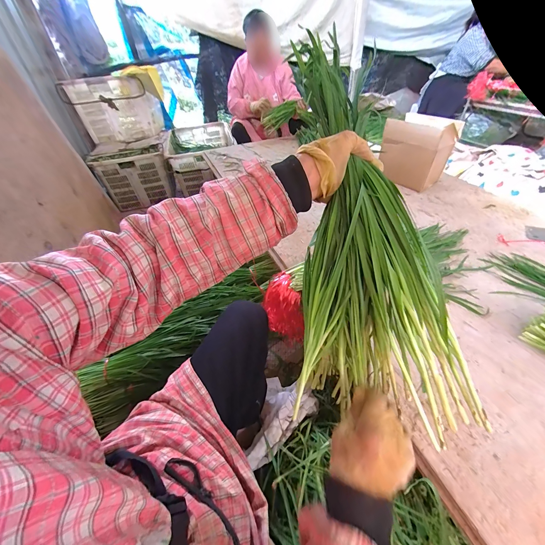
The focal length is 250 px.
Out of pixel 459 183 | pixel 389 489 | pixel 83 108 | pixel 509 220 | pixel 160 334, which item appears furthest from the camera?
pixel 83 108

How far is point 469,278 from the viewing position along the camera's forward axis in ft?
2.058

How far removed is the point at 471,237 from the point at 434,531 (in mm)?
724

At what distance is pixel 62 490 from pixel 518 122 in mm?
3023

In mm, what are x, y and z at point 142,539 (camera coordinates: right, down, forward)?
(-108, 221, 203)

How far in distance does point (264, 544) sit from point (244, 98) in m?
2.135

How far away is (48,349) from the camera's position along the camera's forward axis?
0.637ft

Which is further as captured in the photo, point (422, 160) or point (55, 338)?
point (422, 160)

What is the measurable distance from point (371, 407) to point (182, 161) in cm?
171.4

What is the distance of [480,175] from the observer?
1.367 meters

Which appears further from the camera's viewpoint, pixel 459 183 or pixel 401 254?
pixel 459 183

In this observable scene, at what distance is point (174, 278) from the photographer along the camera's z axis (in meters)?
0.270

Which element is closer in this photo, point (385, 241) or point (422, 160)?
point (385, 241)

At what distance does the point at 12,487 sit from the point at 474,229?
1059mm

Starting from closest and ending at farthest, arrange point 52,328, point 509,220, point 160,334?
point 52,328
point 160,334
point 509,220

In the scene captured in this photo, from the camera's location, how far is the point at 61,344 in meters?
0.199

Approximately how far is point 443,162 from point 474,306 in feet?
2.190

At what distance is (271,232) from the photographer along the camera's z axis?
0.299m

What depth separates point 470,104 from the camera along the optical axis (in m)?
1.981

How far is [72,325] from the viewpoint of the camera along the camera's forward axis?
0.663 ft

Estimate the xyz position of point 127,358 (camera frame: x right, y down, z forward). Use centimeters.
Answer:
(-40.0, 23.7, 67.5)

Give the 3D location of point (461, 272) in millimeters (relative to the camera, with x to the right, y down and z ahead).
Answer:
(493, 1, 643)

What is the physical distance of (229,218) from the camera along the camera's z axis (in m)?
0.281
